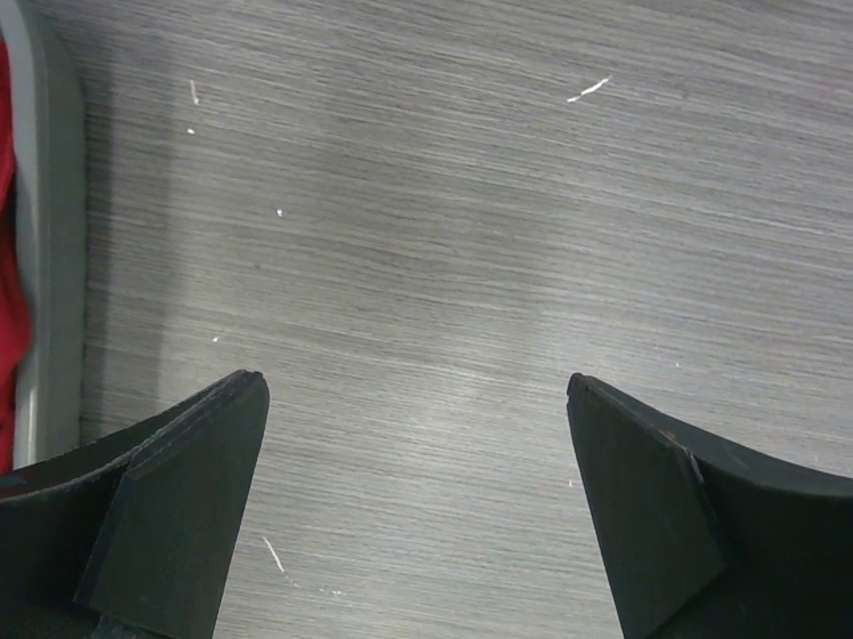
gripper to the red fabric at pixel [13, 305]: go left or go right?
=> left
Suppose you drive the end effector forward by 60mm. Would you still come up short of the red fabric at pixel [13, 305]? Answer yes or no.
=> no
